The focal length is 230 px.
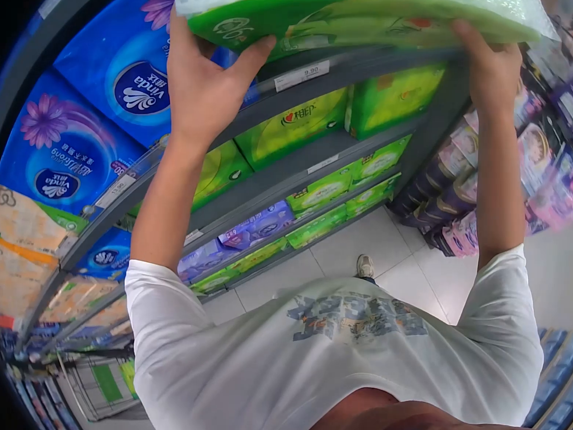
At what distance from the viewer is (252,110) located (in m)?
0.339

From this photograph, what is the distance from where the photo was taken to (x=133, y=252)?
0.784ft

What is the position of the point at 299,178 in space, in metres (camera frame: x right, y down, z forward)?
(0.038, -0.107, 0.660)

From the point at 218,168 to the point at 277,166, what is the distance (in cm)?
21.6

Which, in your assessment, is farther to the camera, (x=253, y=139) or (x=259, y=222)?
(x=259, y=222)

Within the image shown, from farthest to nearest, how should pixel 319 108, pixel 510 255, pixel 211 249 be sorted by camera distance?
1. pixel 211 249
2. pixel 319 108
3. pixel 510 255

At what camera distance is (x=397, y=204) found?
4.257 ft

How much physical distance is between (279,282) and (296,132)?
113.1 centimetres

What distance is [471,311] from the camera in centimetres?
20.5

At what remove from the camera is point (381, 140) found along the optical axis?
27.15 inches

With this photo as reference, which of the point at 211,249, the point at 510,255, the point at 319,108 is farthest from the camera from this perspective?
the point at 211,249

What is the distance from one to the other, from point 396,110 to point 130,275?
74.5 cm

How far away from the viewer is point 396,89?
1.606ft

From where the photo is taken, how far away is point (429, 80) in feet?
1.596

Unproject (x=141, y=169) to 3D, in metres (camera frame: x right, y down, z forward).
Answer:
(-0.249, -0.076, 0.320)

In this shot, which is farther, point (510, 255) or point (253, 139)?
point (253, 139)

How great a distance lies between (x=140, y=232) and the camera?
0.725ft

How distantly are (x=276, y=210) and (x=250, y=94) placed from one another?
0.497 m

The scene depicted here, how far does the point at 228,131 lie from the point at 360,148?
468mm

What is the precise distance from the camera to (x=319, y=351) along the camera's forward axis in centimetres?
22.0

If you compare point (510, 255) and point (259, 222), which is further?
point (259, 222)

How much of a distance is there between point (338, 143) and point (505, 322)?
26.77 inches

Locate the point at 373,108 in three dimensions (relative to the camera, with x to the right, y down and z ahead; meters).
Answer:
(0.228, -0.292, 0.535)
